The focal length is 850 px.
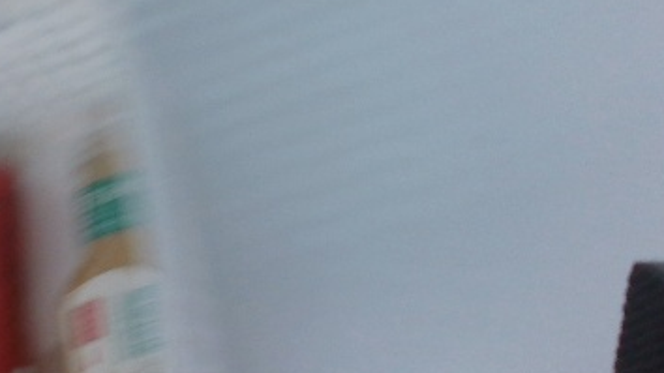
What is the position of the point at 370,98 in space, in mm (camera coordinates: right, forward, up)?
(21, 467, 48)

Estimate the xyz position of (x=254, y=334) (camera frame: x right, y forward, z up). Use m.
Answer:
(-0.042, 0.455, -0.079)

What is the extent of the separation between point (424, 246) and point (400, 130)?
2.50 inches

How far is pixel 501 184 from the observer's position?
0.453 metres

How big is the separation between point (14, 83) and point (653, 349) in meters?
0.368

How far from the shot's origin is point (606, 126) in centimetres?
45.0

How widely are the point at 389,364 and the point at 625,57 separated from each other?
20.1 centimetres

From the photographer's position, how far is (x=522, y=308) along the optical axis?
445 mm

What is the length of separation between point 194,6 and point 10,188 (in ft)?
0.481

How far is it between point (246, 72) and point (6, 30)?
0.145 m

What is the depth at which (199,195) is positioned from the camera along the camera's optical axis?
0.466 metres

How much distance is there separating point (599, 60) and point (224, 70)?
20.1 centimetres

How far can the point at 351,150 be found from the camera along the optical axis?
0.464 metres

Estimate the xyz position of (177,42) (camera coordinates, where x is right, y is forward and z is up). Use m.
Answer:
(-0.089, 0.481, 0.084)

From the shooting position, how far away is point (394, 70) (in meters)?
0.468

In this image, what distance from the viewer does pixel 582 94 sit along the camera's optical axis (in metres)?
0.454

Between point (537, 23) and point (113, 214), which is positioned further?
point (537, 23)

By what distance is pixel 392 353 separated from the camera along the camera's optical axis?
45.0cm

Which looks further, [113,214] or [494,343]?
[494,343]

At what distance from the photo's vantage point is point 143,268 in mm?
377

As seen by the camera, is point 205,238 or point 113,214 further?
point 205,238
